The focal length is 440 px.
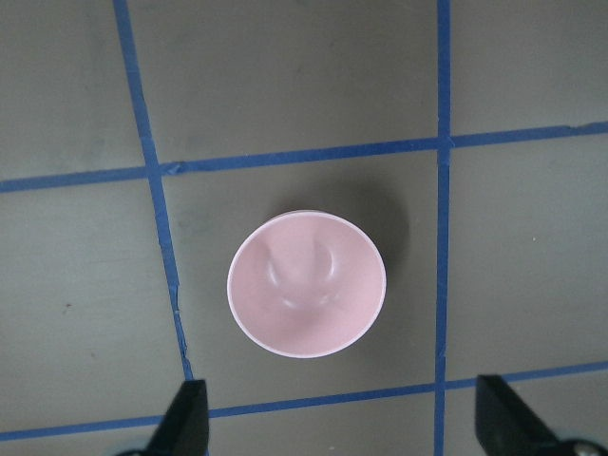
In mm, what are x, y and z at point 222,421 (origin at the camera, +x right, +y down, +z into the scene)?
(-80, 185, 425)

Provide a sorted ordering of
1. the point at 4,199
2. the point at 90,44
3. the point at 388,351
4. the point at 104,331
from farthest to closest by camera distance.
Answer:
the point at 388,351 > the point at 104,331 > the point at 4,199 > the point at 90,44

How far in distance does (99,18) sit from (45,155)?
111 mm

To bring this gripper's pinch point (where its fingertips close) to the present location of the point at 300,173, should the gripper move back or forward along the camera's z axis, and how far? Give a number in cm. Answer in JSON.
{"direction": "forward", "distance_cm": 19.8}

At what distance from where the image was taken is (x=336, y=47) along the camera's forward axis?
0.331 meters

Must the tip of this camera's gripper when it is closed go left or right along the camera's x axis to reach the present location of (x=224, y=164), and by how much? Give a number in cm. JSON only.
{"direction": "left", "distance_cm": 7.6}

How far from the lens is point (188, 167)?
1.149 feet

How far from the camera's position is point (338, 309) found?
0.374 meters

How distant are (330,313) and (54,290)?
0.769 ft

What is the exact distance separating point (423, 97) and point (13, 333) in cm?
39.9

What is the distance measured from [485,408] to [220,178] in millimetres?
268

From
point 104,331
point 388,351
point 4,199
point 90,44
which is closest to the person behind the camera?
point 90,44

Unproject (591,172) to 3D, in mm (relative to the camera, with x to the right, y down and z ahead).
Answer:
(244, -49, 374)

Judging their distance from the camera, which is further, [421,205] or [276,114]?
[421,205]

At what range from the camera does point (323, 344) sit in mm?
353

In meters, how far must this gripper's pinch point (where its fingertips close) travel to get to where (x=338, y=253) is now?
0.215

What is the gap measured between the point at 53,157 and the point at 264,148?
163mm

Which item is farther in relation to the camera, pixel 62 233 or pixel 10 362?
pixel 10 362

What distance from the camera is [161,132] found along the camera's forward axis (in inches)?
13.40

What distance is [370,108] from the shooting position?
34.6 centimetres

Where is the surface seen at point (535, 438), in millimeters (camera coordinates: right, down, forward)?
(58, 52, 110)

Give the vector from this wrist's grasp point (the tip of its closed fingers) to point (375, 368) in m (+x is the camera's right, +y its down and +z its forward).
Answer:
(0.055, 0.074, 0.259)

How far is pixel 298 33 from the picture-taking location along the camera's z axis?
1.070 ft

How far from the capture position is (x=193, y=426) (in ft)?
0.419

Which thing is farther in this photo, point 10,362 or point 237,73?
point 10,362

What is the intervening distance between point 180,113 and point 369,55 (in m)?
0.150

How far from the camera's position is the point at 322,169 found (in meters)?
0.358
